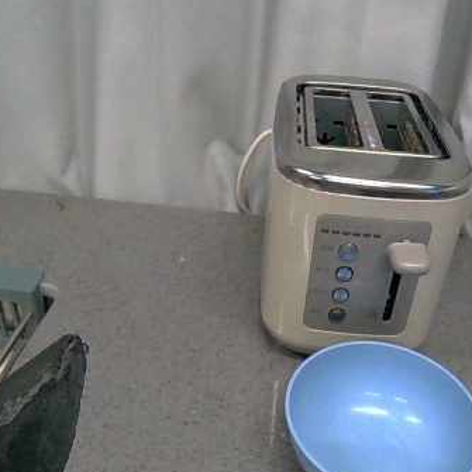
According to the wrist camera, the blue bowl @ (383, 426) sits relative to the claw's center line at 26.9 cm down.
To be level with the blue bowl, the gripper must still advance 23.3 cm.
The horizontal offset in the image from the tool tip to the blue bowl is 8.7 cm to the right.
